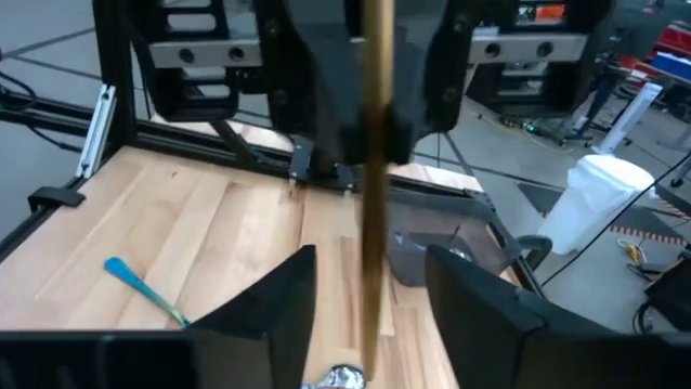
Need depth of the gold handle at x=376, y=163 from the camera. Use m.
0.080 m.
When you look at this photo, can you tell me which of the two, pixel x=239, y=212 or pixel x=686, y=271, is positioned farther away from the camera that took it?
Pixel x=686, y=271.
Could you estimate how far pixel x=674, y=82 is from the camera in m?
3.756 m.
